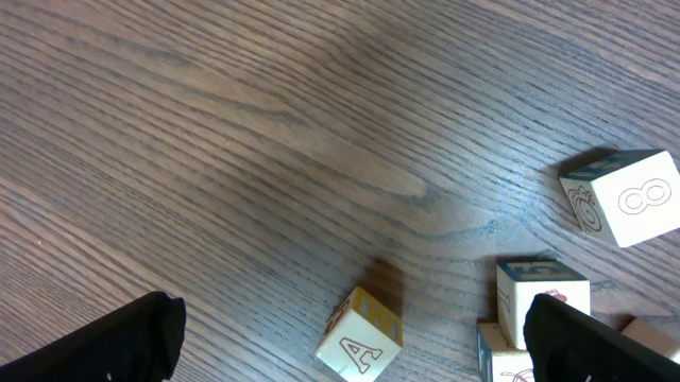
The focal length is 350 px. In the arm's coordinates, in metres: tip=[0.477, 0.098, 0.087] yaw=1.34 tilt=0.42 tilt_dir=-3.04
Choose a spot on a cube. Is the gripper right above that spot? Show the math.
Cube: at (622, 191)
Going straight down, the gripper lands at: (364, 244)
Gap right in the image ≈ 0.106 m
Gap up in the image ≈ 0.032 m
Image right, in the arm's axes = (cos(yaw), sin(yaw)) = (cos(1.34), sin(1.34)) = (0.229, 0.973)
Image up, in the arm's axes = (-sin(yaw), cos(yaw)) = (-0.973, 0.229)
Move = gap right × image right + gap up × image up = 0.106 × (0.229, 0.973) + 0.032 × (-0.973, 0.229) = (-0.007, 0.110) m
New position = tip + move = (0.477, 0.098) + (-0.007, 0.110) = (0.470, 0.208) m
Distance to move = √((-0.007)² + 0.110²) = 0.110 m
Lined up (within 0.02 m)? 0.110 ≥ 0.02, so no
